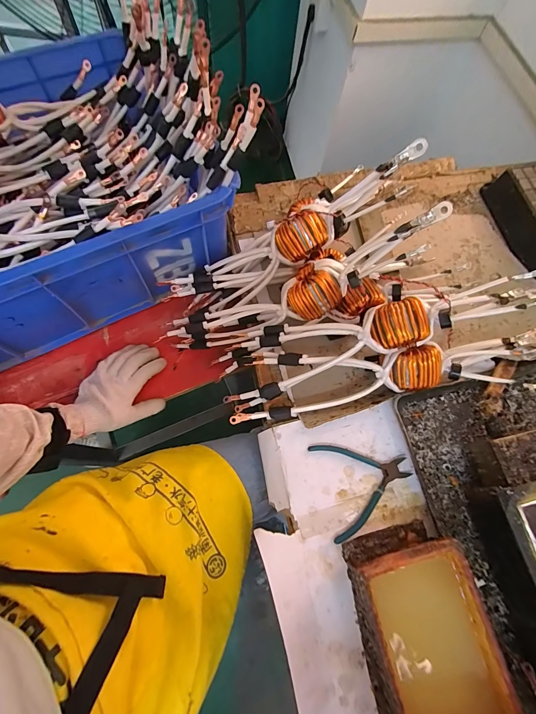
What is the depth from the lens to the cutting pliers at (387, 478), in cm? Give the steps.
Edge pixels: (404, 456), (335, 544)
True span parallel to the image plane ≈ 15.9 cm
Apparent span = √((404 - 335)² + (544 - 456)²) = 112 px
Focal length ≈ 320 px
Distance = focal length · true span / apparent span = 320 · 15.9 / 112 = 45.4 cm
